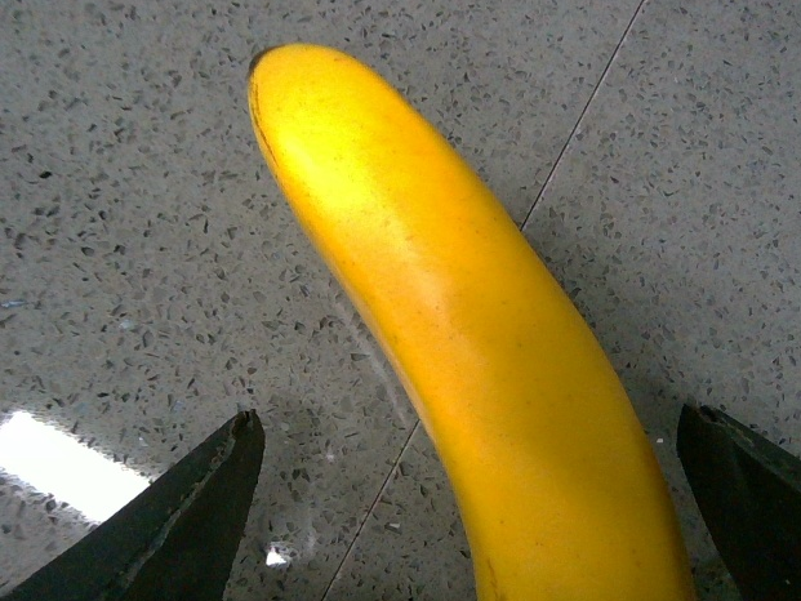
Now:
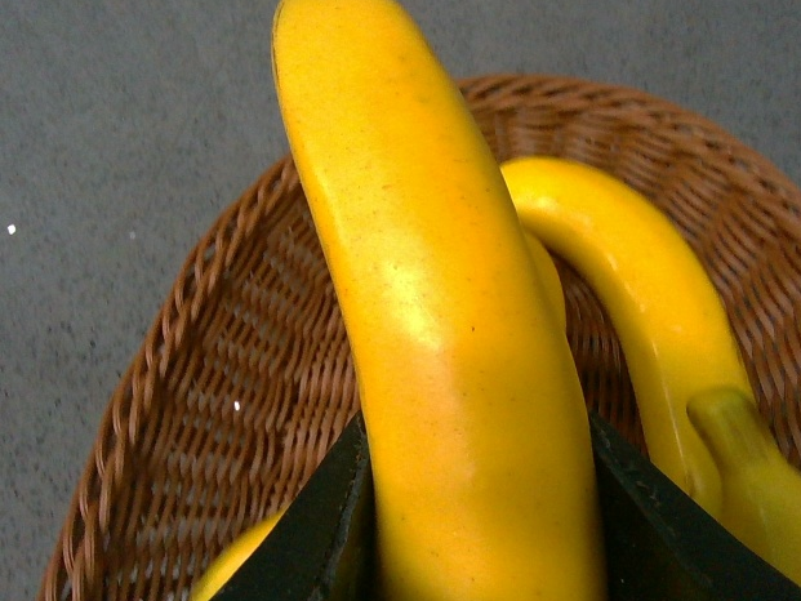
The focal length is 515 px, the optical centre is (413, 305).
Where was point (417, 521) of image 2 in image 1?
moved
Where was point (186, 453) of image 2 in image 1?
out of view
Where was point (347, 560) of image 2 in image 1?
on the gripper
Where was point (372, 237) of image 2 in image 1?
moved
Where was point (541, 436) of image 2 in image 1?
moved
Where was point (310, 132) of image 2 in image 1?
moved
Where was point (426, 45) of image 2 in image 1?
moved
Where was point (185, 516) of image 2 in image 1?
out of view
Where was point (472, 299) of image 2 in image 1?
moved
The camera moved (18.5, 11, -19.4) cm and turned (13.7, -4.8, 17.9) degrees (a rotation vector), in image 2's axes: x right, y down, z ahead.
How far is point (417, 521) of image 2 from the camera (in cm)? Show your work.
In image 1: it moved, so can't triangulate
Estimated depth ≈ 7.3 cm
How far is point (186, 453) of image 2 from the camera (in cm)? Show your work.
In image 1: out of view, so can't triangulate
Estimated depth ≈ 19.1 cm
